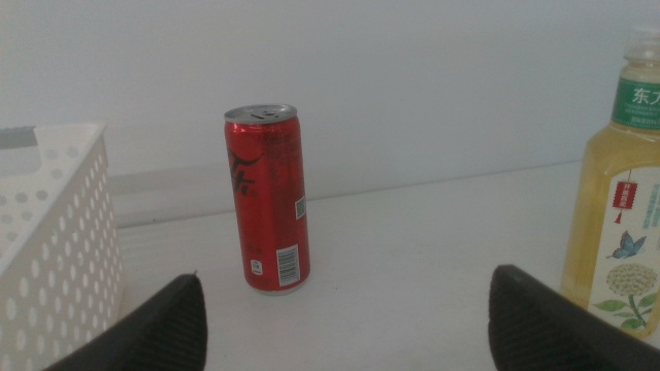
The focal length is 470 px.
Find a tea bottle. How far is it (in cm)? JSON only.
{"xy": [619, 196], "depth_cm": 28.3}
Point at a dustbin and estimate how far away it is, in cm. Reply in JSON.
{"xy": [52, 247], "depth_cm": 22.8}
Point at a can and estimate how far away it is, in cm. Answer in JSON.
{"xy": [267, 201], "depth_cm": 33.5}
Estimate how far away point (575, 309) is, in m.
0.092
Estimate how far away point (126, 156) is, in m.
0.484
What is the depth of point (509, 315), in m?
0.105
